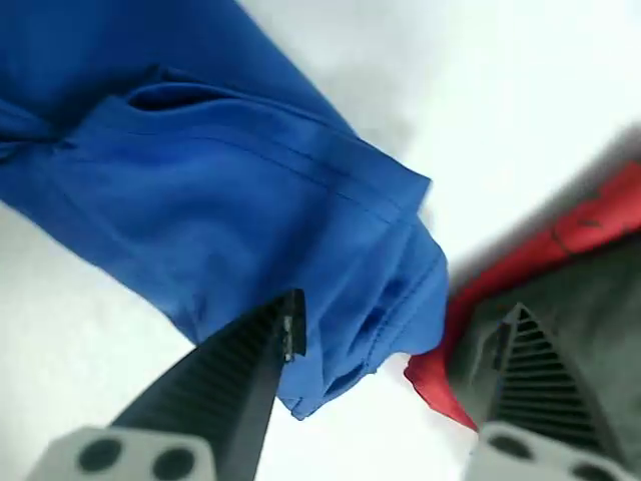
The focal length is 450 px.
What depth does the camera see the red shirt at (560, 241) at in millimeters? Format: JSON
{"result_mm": 181}
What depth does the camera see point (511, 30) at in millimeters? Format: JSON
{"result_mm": 163}
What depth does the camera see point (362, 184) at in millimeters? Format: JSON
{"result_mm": 155}
